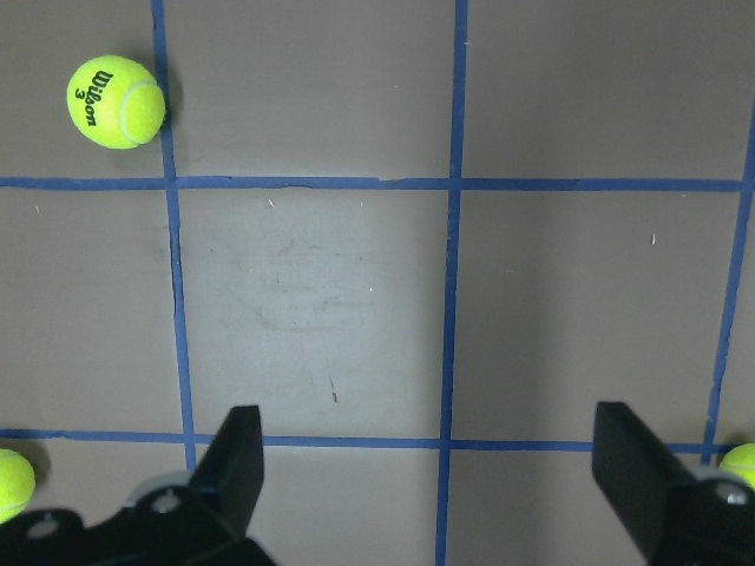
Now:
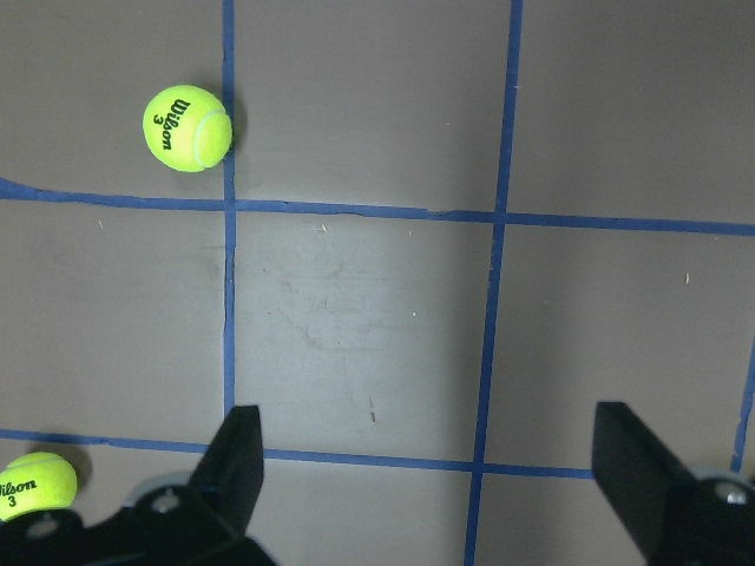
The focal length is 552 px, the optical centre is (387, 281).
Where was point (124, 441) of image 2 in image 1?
[80, 433]
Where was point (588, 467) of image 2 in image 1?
[560, 440]
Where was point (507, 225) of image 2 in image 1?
[463, 192]
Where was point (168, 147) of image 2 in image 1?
[93, 123]
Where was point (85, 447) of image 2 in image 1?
[41, 441]
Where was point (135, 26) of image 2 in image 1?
out of view
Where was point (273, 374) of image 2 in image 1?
[228, 358]
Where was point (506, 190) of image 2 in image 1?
[460, 154]
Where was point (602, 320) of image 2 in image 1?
[566, 287]
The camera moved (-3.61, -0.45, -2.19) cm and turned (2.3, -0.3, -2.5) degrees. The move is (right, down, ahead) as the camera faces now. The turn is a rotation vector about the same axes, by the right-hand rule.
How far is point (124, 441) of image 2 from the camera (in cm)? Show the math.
Match in image 1: (80, 433)
Lens distortion: small
Without the rotation = (80, 433) rotated by (-2.3, 0.3, 2.5) degrees = (73, 443)
Parallax in x = 73 - 124 = -51 px
Pixels from centre = 73 - 387 = -314 px
Depth = (focal length · move right - pixels from centre · move ahead) / parallax = (552 · (-3.61) - (-314) · (-2.19)) / (-51) = (-1992.72 - 687.66) / (-51) = -2680.38 / (-51) = 52.6 cm
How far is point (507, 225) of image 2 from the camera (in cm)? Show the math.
Match in image 1: (463, 192)
Lens distortion: small
Without the rotation = (463, 192) rotated by (-2.3, 0.3, 2.5) degrees = (469, 218)
Parallax in x = 469 - 507 = -38 px
Pixels from centre = 469 - 387 = 82 px
Depth = (focal length · move right - pixels from centre · move ahead) / parallax = (552 · (-3.61) - 82 · (-2.19)) / (-38) = (-1992.72 - (-179.58)) / (-38) = -1813.14 / (-38) = 47.7 cm
